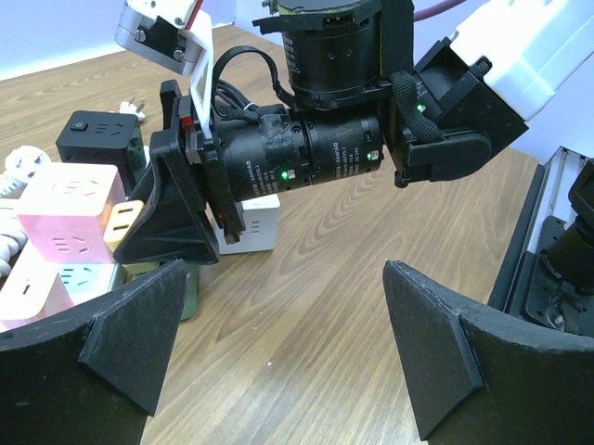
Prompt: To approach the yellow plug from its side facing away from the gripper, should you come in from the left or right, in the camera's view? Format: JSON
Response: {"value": "left"}

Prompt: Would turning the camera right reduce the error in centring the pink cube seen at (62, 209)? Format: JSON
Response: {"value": "no"}

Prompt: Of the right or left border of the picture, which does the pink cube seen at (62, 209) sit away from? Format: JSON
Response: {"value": "right"}

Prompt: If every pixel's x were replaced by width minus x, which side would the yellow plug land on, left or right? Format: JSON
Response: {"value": "right"}

